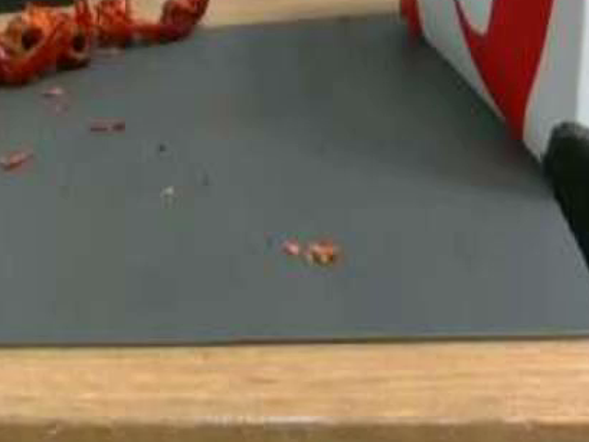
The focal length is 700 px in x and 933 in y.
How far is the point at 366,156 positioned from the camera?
351 millimetres

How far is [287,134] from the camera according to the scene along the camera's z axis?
382 mm

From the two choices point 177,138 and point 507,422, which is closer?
point 507,422

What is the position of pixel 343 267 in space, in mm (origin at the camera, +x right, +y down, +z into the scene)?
(17, 12, 270)

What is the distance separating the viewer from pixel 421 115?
15.42 inches

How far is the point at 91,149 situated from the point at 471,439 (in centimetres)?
24.6

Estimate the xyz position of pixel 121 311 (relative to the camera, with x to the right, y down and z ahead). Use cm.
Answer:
(-6.2, 2.4, 25.1)

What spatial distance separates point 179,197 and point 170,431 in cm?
13.1

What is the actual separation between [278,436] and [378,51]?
1.103ft

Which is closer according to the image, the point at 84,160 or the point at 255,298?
the point at 255,298

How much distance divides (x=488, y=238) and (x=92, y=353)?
15.1 cm

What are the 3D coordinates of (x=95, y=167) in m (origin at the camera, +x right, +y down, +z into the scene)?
(-0.104, -0.021, 0.358)

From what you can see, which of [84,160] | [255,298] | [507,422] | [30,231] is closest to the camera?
[507,422]

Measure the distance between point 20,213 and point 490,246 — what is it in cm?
20.4

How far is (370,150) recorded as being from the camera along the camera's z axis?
357 millimetres

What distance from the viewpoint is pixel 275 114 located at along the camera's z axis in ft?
1.343

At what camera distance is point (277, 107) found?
1.375 ft

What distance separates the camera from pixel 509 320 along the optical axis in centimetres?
24.0

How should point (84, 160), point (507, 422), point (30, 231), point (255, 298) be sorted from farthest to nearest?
point (84, 160)
point (30, 231)
point (255, 298)
point (507, 422)

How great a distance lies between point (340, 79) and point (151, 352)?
255 millimetres

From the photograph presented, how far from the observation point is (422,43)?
51.4 centimetres

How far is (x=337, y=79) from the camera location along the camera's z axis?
454 mm
